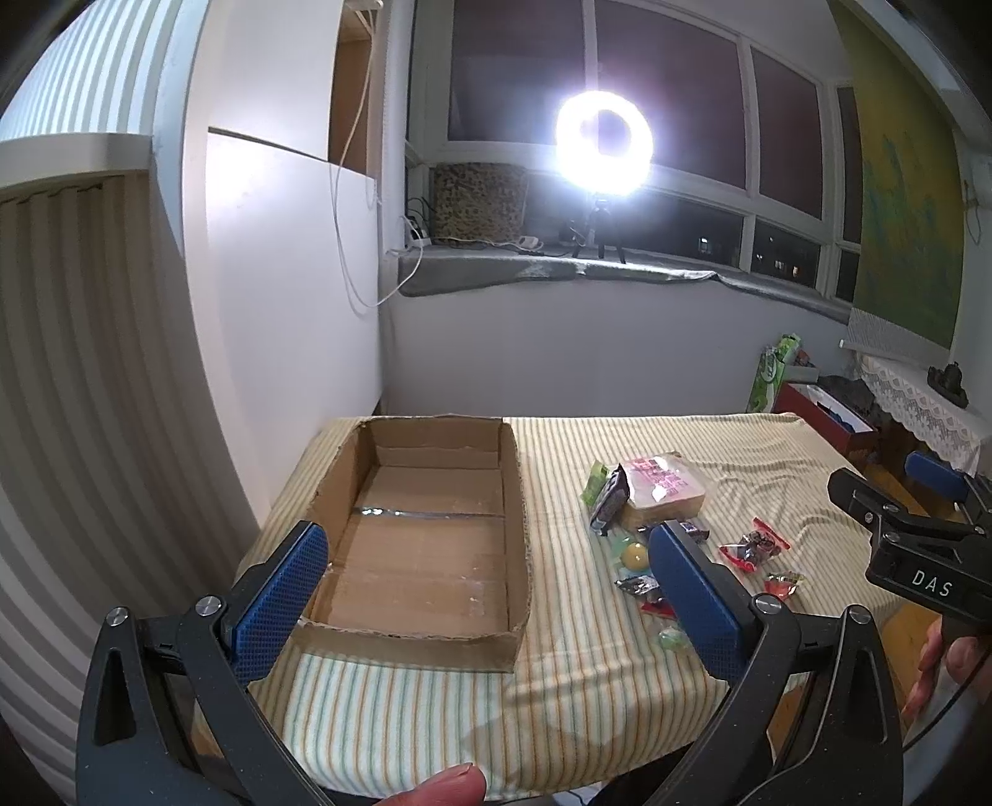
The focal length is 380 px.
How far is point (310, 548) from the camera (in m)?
0.09
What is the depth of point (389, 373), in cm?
94.0
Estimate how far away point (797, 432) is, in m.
0.49
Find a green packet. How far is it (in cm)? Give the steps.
Pixel: (597, 477)
Endpoints: (586, 506), (603, 463)
Apparent span = √((603 - 586)² + (506 - 463)²) = 46 px
Actual span ≈ 4.7 cm
Depth = focal length × actual span / apparent span = 380 × 4.7 / 46 = 38.8 cm
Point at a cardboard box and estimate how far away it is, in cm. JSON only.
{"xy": [418, 502], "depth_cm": 37.2}
